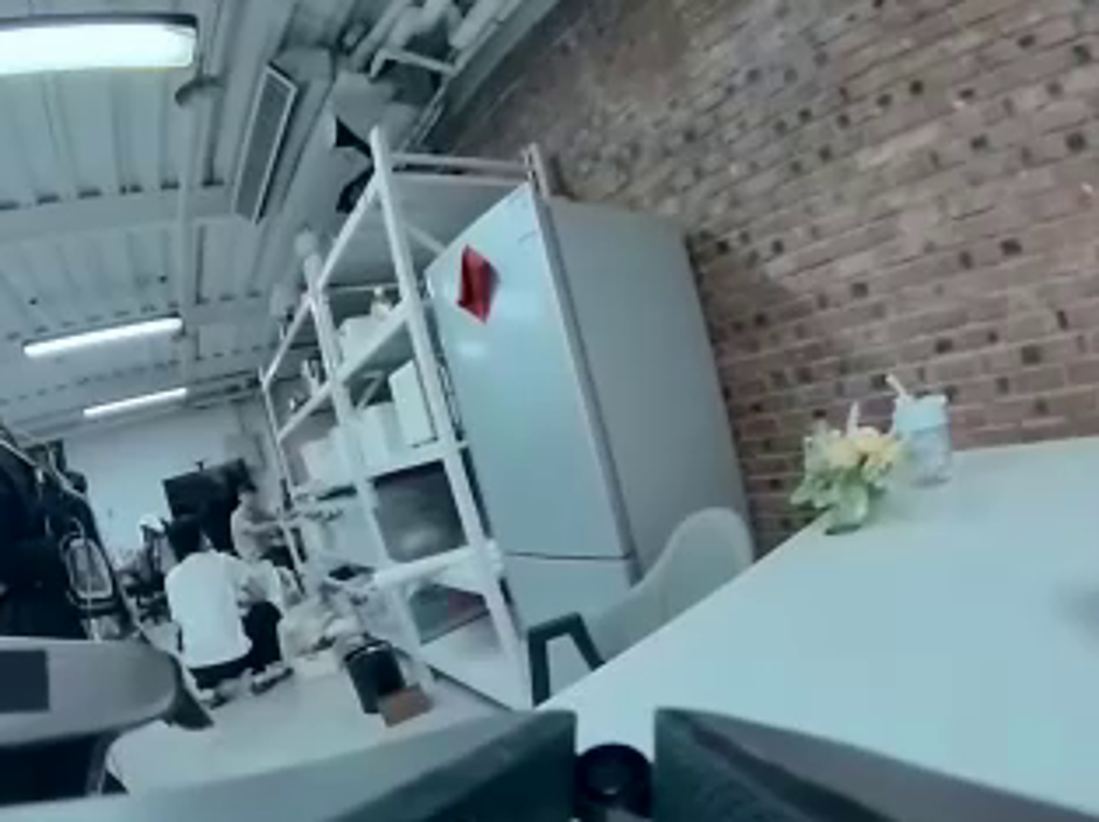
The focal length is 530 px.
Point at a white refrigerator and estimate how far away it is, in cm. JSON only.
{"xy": [589, 397], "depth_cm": 112.8}
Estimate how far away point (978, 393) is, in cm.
107.5
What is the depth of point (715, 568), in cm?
86.0
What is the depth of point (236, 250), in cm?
342.1
